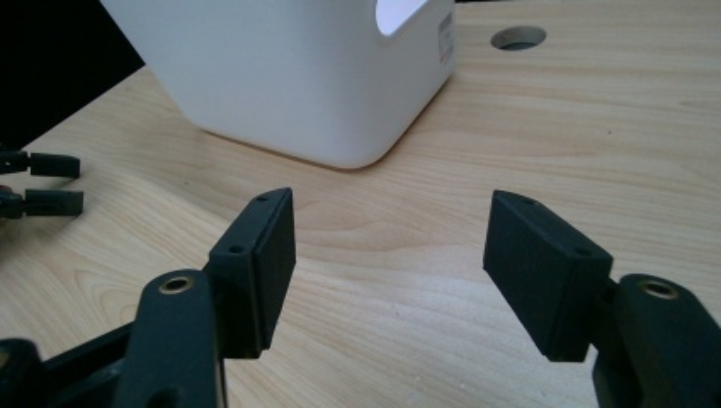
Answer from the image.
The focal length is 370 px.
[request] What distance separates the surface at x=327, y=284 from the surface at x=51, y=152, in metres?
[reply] 0.449 m.
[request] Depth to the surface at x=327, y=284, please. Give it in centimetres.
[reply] 21.9 cm.
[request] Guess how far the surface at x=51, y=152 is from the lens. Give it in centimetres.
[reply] 45.6 cm.
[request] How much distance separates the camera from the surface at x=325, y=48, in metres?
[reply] 0.200 m.
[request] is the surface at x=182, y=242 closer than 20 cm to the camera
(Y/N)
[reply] N.
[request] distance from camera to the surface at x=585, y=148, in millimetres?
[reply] 237 mm.
